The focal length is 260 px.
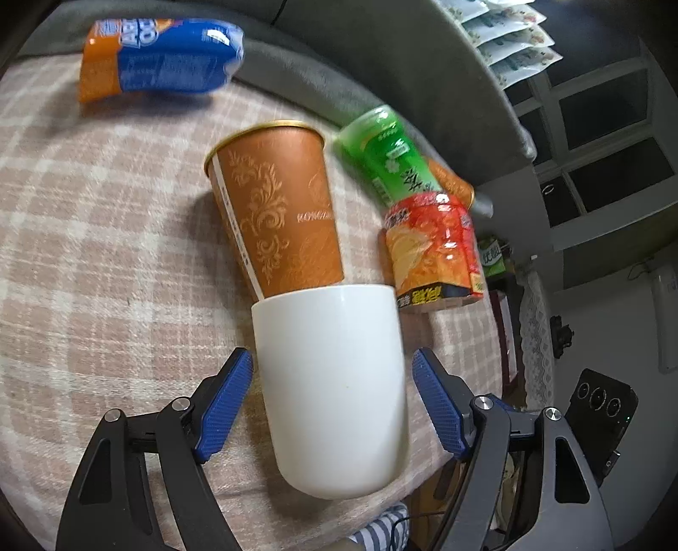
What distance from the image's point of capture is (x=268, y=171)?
4.36 inches

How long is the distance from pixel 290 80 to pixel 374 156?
0.12 m

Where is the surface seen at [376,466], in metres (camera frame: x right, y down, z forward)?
(0.017, 0.076, 0.087)

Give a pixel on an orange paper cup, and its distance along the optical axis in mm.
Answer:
(280, 212), 114 mm

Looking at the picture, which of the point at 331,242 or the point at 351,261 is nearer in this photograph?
the point at 331,242

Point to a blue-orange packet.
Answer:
(161, 59)

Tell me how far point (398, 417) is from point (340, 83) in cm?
29.5

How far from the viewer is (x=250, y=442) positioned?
0.397 feet

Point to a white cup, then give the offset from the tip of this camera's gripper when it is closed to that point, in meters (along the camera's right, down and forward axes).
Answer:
(335, 382), offset (0.001, 0.002, -0.039)

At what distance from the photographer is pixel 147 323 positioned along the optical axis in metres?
0.11

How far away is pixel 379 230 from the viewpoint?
0.848 ft

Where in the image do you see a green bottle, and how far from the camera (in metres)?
(390, 161), 0.231 metres

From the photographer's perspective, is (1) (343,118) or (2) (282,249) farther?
(1) (343,118)

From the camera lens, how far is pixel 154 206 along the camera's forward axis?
0.401 feet

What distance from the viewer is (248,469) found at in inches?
4.48

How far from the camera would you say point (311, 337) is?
0.10m

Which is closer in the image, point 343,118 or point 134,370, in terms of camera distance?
point 134,370

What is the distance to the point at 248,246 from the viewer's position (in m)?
0.12

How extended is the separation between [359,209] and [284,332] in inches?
7.01

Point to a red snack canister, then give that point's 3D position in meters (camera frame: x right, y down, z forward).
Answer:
(437, 250), at (0.081, -0.025, 0.193)

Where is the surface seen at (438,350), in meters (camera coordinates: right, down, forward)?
(0.115, 0.075, 0.265)

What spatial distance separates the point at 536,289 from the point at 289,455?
1.23m
